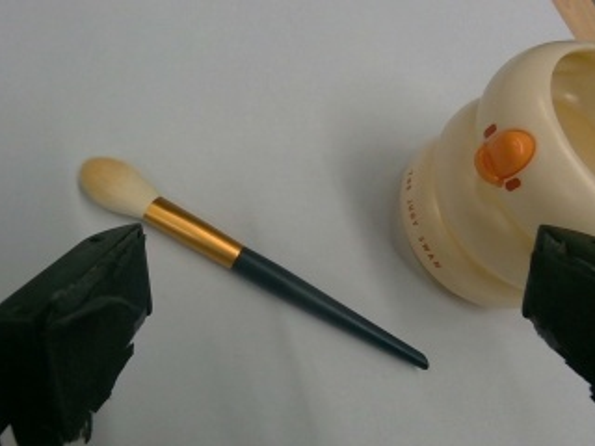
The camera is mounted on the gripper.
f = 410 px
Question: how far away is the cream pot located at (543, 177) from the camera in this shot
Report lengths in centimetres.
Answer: 13.9 centimetres or so.

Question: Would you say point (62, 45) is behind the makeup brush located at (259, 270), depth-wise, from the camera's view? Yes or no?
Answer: Yes

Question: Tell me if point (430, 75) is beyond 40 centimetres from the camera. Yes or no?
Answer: No

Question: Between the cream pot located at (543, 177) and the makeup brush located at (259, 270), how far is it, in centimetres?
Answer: That's roughly 11.9 centimetres.

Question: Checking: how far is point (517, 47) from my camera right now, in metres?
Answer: It's about 0.320 metres away.

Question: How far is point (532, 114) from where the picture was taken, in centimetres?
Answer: The depth is 14.3 centimetres.

